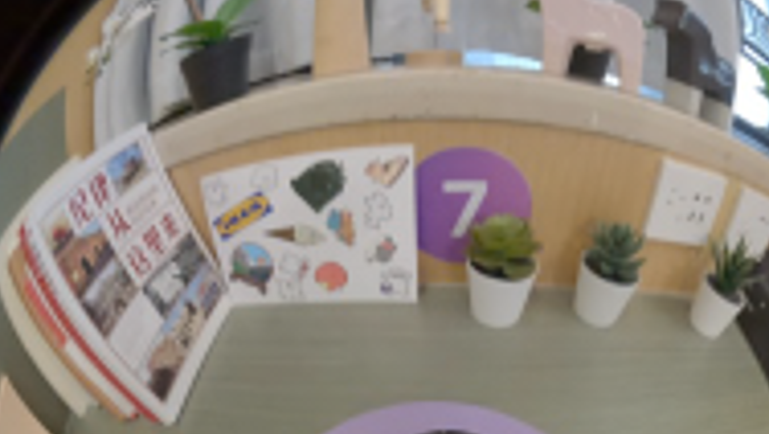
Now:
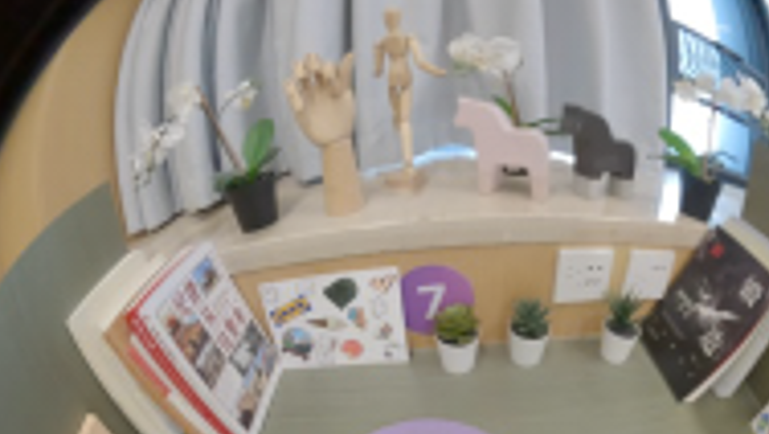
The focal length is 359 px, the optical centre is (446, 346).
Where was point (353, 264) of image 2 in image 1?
[342, 139]
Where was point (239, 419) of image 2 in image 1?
[149, 384]
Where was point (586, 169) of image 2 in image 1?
[685, 76]
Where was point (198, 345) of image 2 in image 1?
[93, 268]
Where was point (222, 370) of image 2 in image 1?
[129, 306]
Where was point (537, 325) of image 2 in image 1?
[625, 264]
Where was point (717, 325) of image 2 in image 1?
out of view
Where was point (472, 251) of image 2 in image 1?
[538, 134]
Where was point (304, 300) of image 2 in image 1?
[263, 199]
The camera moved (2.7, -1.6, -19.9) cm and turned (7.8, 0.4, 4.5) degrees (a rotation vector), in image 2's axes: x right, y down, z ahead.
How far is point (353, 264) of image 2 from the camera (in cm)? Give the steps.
Match in image 1: (342, 139)
Lens distortion: too large to triangulate
Depth ~ 47.0 cm
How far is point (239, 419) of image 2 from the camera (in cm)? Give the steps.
Match in image 1: (149, 384)
Lens distortion: too large to triangulate
Depth ~ 41.3 cm
